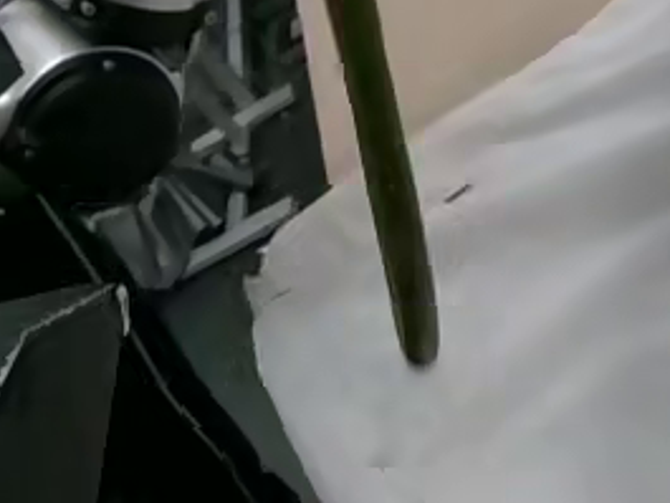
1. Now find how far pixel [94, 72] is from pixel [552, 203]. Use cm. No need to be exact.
roughly 17 cm
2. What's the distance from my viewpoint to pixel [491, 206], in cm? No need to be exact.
roughly 36 cm
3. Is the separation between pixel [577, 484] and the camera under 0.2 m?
no
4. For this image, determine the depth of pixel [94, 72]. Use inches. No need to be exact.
roughly 14 in
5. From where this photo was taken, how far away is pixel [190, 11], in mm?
roughly 360 mm
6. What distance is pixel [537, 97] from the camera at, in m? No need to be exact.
roughly 0.39 m
